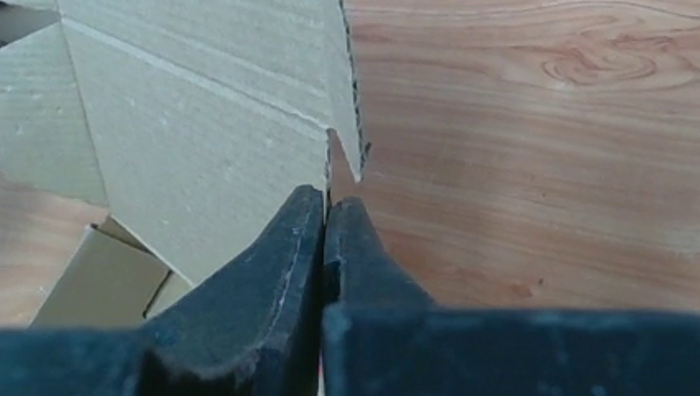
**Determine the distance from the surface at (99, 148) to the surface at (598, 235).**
Approximately 0.196 m

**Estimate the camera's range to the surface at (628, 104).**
Approximately 0.284 m

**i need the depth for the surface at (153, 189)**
Approximately 0.246 m

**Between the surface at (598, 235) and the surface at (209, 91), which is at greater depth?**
The surface at (598, 235)

